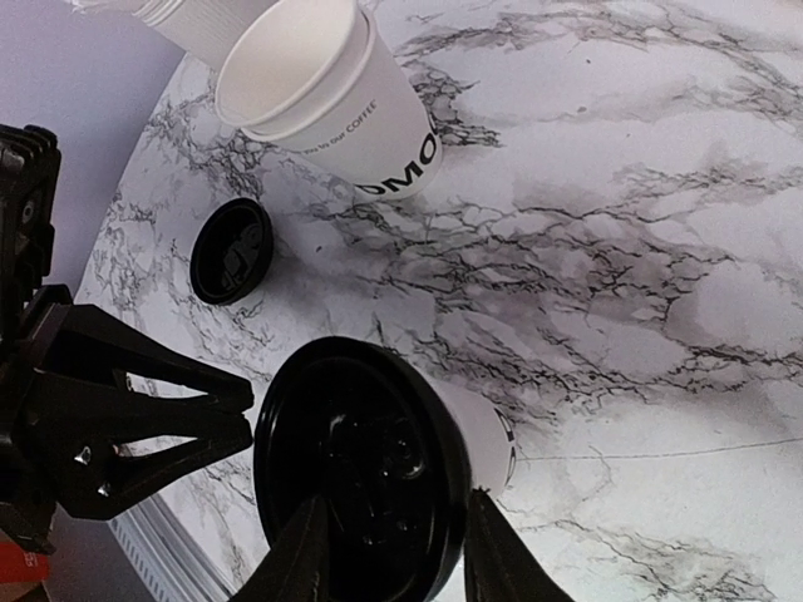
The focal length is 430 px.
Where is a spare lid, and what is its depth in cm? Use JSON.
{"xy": [233, 251], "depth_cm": 34.4}
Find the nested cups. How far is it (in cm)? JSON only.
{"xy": [326, 99], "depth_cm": 17.1}
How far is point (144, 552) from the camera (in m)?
0.350
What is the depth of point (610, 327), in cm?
19.9
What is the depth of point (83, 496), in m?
0.121
